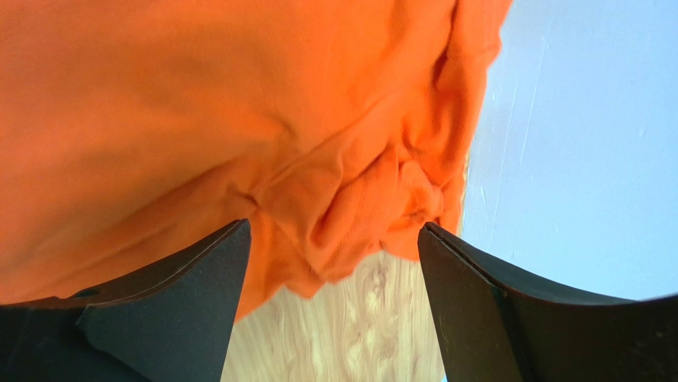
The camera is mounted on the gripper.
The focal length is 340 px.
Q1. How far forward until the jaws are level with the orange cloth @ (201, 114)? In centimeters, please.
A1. around 3.5 centimeters

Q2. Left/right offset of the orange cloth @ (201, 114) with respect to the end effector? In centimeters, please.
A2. 5.6 centimeters left

